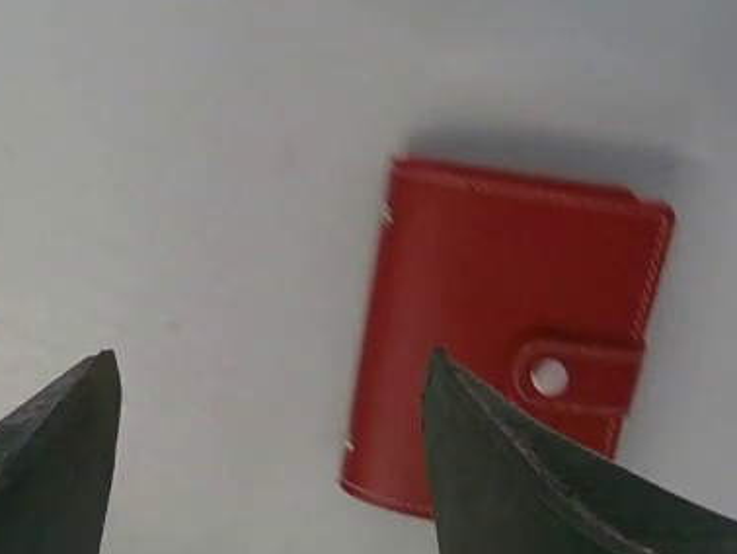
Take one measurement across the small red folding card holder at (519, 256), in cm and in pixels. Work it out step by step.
True size ≈ 7.6 cm
Edge pixels: (367, 326), (639, 371)
Apparent size = √((639 − 367)² + (371 − 326)²) = 276 px
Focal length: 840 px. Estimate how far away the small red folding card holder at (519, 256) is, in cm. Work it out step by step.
Distance = focal length × true size ÷ apparent size = 840 × 7.6 ÷ 276 = 23.1 cm
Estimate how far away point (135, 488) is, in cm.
29.3
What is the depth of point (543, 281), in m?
0.232
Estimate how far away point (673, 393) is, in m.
0.255
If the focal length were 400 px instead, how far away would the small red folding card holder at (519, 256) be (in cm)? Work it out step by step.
Distance = focal length × true size ÷ apparent size = 400 × 7.6 ÷ 276 = 11.0 cm
